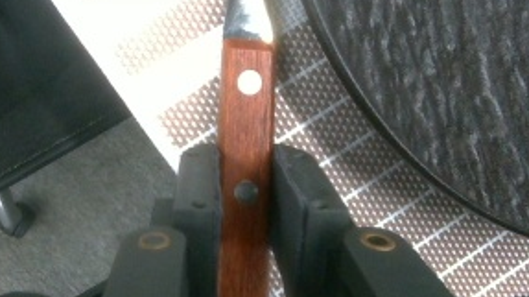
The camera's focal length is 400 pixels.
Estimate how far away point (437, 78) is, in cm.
10.0
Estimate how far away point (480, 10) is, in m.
0.102
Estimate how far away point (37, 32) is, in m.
0.218
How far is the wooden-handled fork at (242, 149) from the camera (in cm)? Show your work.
Actual span ≈ 1.2 cm
Edges: (221, 149), (272, 150)
Span in pixels = √((272 − 221)² + (150 − 149)²) = 51 px
Distance from the camera = focal length × actual span / span in pixels = 400 × 1.2 / 51 = 9.4 cm
